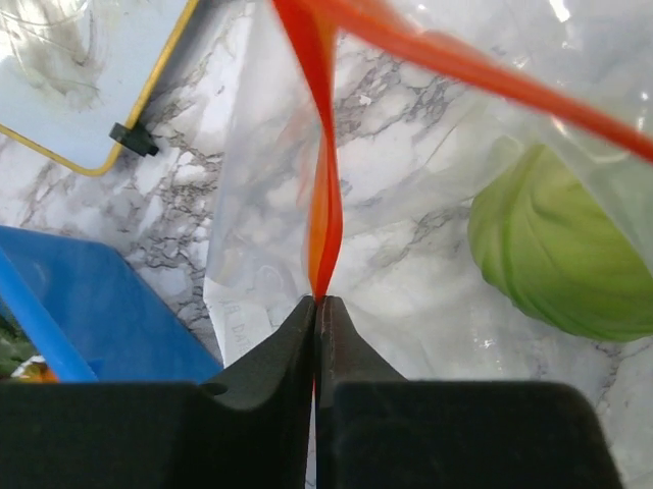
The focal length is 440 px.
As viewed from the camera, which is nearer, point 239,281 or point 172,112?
point 239,281

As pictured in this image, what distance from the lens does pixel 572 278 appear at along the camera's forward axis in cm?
15.9

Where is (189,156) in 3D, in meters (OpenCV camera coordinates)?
(-0.112, -0.072, 0.366)

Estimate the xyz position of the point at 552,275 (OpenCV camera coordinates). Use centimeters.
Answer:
(8.6, 1.2, 16.4)

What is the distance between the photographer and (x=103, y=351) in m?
0.265

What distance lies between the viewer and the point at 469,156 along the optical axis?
0.255m

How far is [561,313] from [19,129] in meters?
0.404

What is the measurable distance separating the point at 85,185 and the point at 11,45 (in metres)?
0.137

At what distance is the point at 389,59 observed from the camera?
0.919ft

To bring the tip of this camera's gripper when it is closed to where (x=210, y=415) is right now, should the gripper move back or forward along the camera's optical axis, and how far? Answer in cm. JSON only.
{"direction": "back", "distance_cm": 11.1}

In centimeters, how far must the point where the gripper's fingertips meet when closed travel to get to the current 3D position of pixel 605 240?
10.3

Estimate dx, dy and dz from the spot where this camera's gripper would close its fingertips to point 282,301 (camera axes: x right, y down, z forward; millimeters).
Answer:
(-29, 20, 167)

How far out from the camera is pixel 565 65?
23.0 cm

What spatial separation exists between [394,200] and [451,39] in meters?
0.100

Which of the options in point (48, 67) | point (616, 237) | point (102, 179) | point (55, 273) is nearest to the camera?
point (616, 237)

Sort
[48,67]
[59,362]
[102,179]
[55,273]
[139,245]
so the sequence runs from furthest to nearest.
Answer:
[102,179], [139,245], [48,67], [55,273], [59,362]

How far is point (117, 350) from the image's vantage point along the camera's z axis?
275mm

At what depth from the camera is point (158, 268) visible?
38.3 centimetres

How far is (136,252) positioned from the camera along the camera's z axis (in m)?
0.398

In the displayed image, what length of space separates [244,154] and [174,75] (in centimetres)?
10.5

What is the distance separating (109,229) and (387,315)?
0.927 feet

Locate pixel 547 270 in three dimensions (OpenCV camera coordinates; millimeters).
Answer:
(84, 10, 165)

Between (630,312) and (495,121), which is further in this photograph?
(495,121)

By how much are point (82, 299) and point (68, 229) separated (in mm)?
180

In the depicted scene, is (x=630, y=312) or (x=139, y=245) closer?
(x=630, y=312)

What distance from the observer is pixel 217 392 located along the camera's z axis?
7.0 centimetres

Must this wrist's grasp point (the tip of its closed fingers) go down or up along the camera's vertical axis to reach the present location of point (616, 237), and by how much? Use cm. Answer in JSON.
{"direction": "up", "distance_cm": 2.3}
